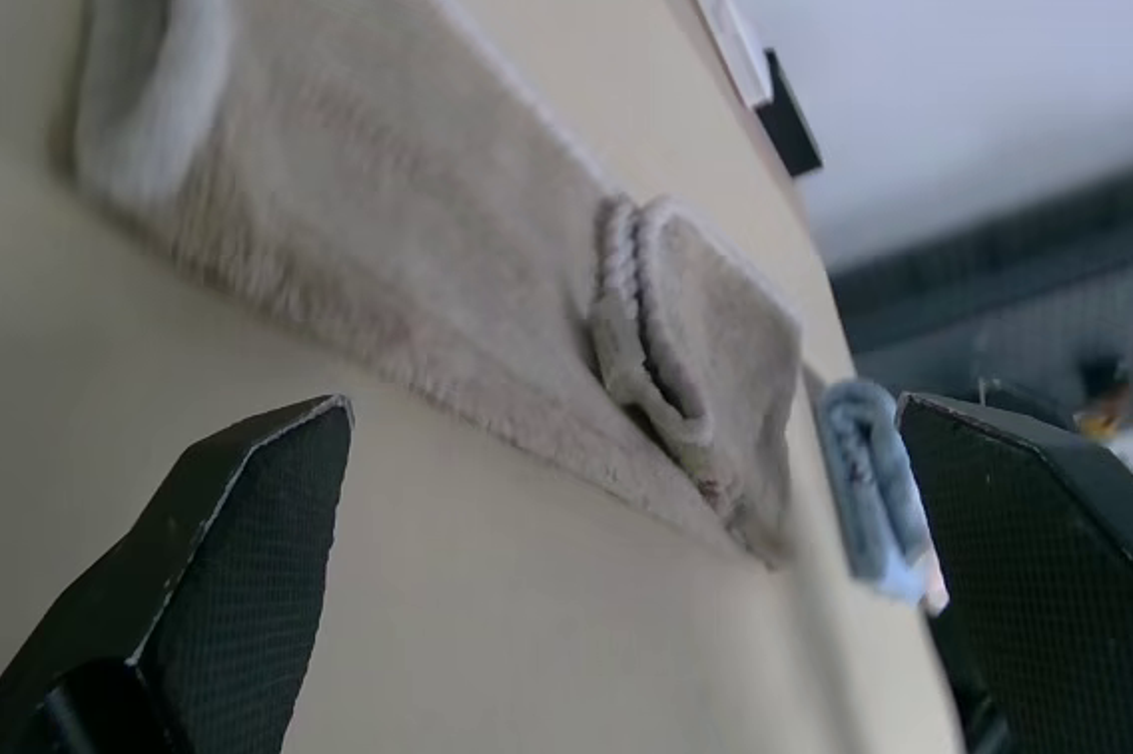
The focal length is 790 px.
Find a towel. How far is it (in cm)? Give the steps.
Pixel: (866, 459)
Edge pixels: (850, 381), (901, 597)
Span in the image = √((901 − 850)² + (597 − 381)²) = 222 px
Real span ≈ 15.5 cm
Depth = focal length × real span ÷ span in the image = 790 × 15.5 ÷ 222 = 55.2 cm
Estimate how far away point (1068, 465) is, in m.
0.070
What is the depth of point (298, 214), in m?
0.135
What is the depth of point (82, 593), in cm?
6.0
